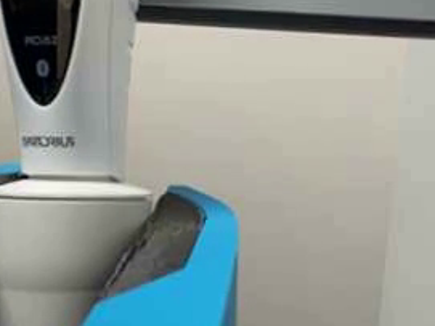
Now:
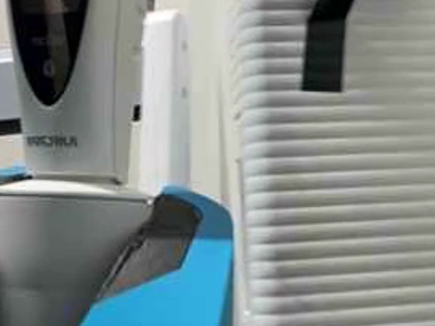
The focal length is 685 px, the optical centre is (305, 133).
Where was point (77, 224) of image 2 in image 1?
moved
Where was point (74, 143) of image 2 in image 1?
moved
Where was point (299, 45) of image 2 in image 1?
out of view
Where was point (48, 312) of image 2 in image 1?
moved
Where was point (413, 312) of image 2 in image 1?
out of view
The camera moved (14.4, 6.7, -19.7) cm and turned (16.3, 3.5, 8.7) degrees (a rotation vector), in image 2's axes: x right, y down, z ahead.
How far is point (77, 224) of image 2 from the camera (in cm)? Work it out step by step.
In image 1: it moved, so can't triangulate
Depth by eye ≈ 11.8 cm
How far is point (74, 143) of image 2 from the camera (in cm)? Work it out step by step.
In image 1: it moved, so can't triangulate
Depth by eye ≈ 12.3 cm
